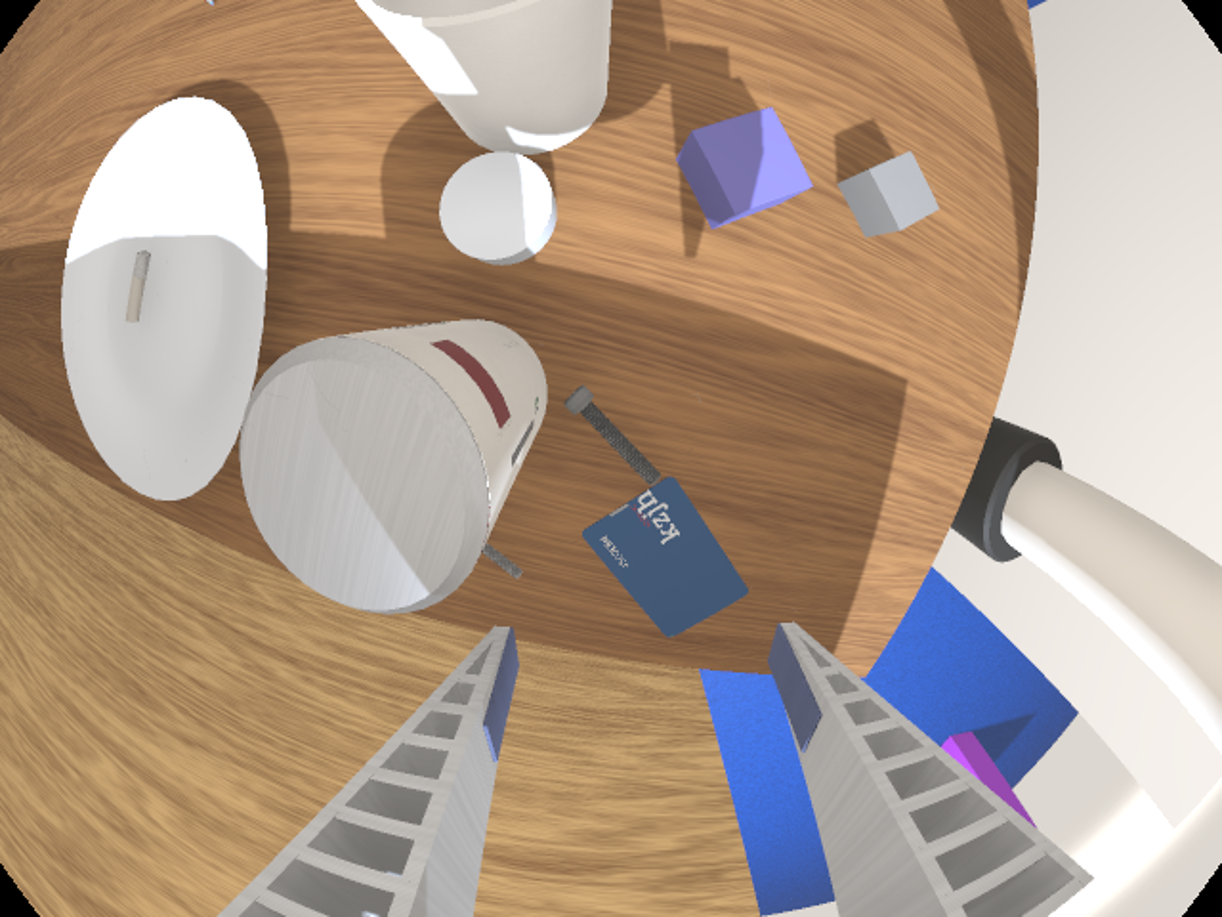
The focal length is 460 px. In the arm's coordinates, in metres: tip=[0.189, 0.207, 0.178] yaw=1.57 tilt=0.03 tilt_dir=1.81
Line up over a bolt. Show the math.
Bolt: at (611, 432)
Spot straight below the gripper: (621, 474)
Offset right in the image: about -0.006 m
Offset up in the image: about 0.023 m
Image right, in the arm's axes = (cos(yaw), sin(yaw)) = (cos(1.57), sin(1.57)) = (0.001, 1.000)
Image up, in the arm's axes = (-sin(yaw), cos(yaw)) = (-1.000, 0.001)
Move = offset right * image right + offset up * image up = -0.006 * (0.001, 1.000) + 0.023 * (-1.000, 0.001) = (-0.023, -0.006) m
Goal = tip + move = (0.189, 0.207) + (-0.023, -0.006) = (0.166, 0.201) m
Distance to move = sqrt((-0.023)^2 + (-0.006)^2) = 0.024 m
Lined up before the move (within 0.02 m)? 0.024 >= 0.02, so no
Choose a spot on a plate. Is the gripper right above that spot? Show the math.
Plate: at (188, 300)
Spot straight below the gripper: (621, 474)
Offset right in the image: about -0.249 m
Offset up in the image: about 0.105 m
Image right, in the arm's axes = (cos(yaw), sin(yaw)) = (cos(1.57), sin(1.57)) = (0.001, 1.000)
Image up, in the arm's axes = (-sin(yaw), cos(yaw)) = (-1.000, 0.001)
Move = offset right * image right + offset up * image up = -0.249 * (0.001, 1.000) + 0.105 * (-1.000, 0.001) = (-0.105, -0.249) m
Goal = tip + move = (0.189, 0.207) + (-0.105, -0.249) = (0.084, -0.042) m
Distance to move = sqrt((-0.105)^2 + (-0.249)^2) = 0.270 m
Lined up (within 0.02 m)? 0.270 >= 0.02, so no
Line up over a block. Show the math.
Block: at (741, 167)
Spot straight below the gripper: (621, 474)
Offset right in the image: about 0.041 m
Offset up in the image: about 0.133 m
Image right, in the arm's axes = (cos(yaw), sin(yaw)) = (cos(1.57), sin(1.57)) = (0.001, 1.000)
Image up, in the arm's axes = (-sin(yaw), cos(yaw)) = (-1.000, 0.001)
Move = offset right * image right + offset up * image up = 0.041 * (0.001, 1.000) + 0.133 * (-1.000, 0.001) = (-0.133, 0.041) m
Goal = tip + move = (0.189, 0.207) + (-0.133, 0.041) = (0.056, 0.248) m
Distance to move = sqrt((-0.133)^2 + 0.041^2) = 0.139 m
Lined up before the move (within 0.02 m)? 0.139 >= 0.02, so no
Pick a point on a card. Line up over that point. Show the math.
Card: at (667, 558)
Spot straight below the gripper: (621, 474)
Offset right in the image: about 0.024 m
Offset up in the image: about -0.046 m
Image right, in the arm's axes = (cos(yaw), sin(yaw)) = (cos(1.57), sin(1.57)) = (0.001, 1.000)
Image up, in the arm's axes = (-sin(yaw), cos(yaw)) = (-1.000, 0.001)
Move = offset right * image right + offset up * image up = 0.024 * (0.001, 1.000) + (-0.046) * (-1.000, 0.001) = (0.046, 0.024) m
Goal = tip + move = (0.189, 0.207) + (0.046, 0.024) = (0.235, 0.231) m
Distance to move = sqrt(0.046^2 + 0.024^2) = 0.052 m
Lined up before the move (within 0.02 m)? 0.052 >= 0.02, so no
